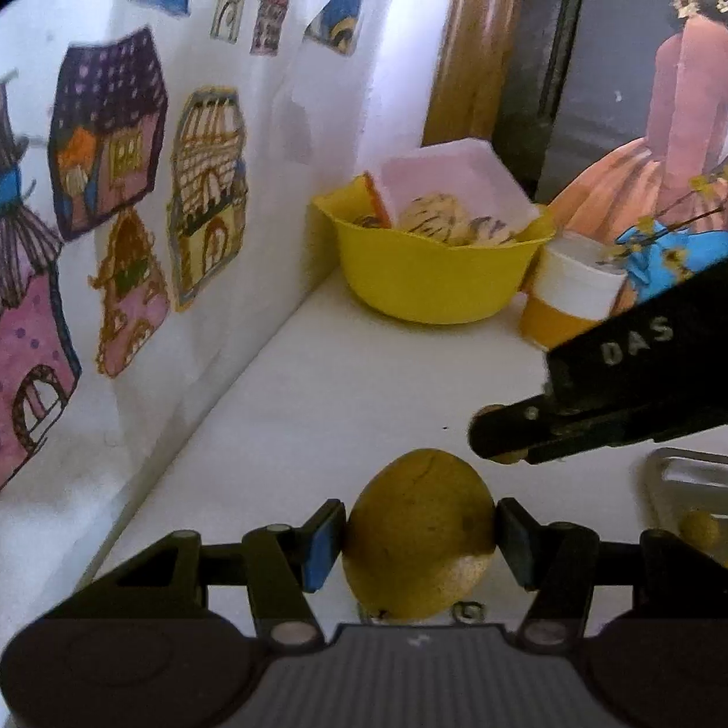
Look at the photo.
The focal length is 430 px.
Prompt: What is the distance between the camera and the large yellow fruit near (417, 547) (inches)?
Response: 5.1 inches

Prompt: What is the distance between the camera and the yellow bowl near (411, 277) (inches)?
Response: 12.8 inches

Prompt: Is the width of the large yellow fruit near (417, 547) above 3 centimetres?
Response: yep

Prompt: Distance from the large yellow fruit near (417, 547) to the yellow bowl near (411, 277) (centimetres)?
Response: 24.2 centimetres

